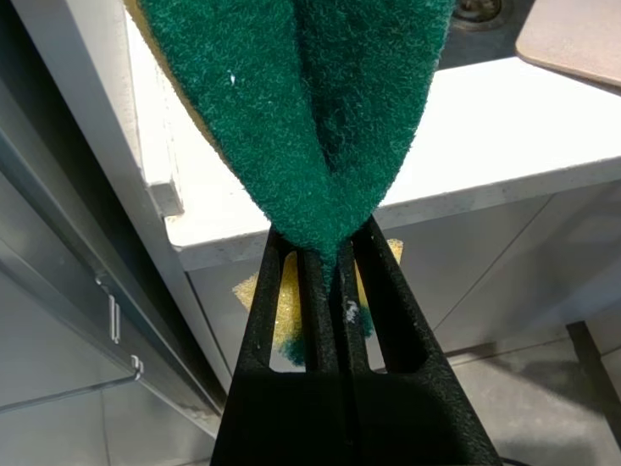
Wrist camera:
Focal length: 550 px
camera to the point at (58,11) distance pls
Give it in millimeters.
193
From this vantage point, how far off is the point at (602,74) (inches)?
16.2
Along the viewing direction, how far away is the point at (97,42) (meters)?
0.231
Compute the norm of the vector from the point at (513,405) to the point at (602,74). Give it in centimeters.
90.2
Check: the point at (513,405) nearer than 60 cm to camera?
No
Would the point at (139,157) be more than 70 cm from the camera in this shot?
No
